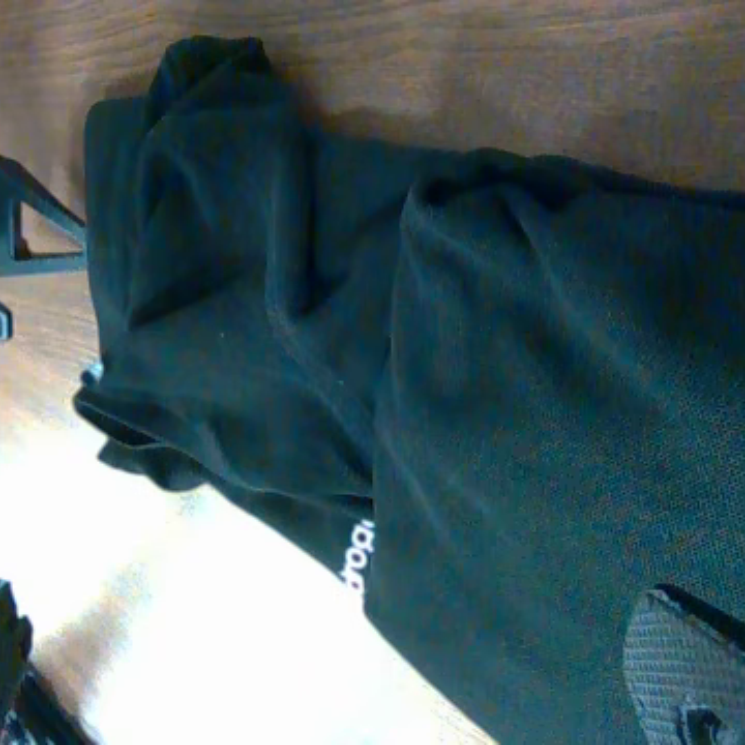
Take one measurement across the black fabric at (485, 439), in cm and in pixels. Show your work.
Real span: about 16.3 cm
Opposite edges: (422, 673), (562, 160)
Span in pixels = sqrt((562 - 422)^2 + (673 - 160)^2) = 532 px
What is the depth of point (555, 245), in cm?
15.7
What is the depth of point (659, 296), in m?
0.14
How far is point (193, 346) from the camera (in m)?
0.25
